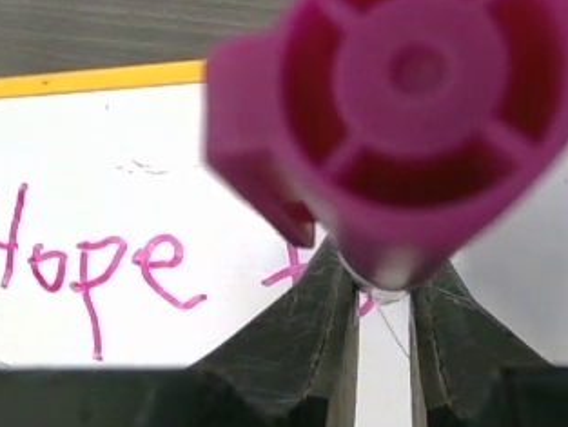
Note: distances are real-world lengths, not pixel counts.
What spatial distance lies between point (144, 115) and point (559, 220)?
0.371 feet

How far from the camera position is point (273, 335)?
0.09 metres

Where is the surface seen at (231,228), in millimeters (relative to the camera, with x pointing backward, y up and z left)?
(-201, -4, 14)

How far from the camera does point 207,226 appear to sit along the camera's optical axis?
203 mm

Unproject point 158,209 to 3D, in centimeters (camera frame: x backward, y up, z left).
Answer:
(-20.8, 0.1, 3.4)

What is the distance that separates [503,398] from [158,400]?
0.059 feet

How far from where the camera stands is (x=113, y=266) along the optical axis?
22.1 cm

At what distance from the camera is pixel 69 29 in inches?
16.40

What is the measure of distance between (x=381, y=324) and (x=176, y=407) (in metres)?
0.16

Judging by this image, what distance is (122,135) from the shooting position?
0.671ft

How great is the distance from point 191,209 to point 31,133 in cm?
5.4

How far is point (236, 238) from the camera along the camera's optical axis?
0.20 metres

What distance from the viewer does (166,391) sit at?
0.04 m

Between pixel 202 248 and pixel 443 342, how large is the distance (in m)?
0.12

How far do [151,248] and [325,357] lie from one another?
0.14m

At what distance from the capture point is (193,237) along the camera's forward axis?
0.677 feet

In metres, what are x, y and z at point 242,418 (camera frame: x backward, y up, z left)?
(-0.044, -0.012, 0.002)

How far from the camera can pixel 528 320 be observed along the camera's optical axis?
0.573 ft
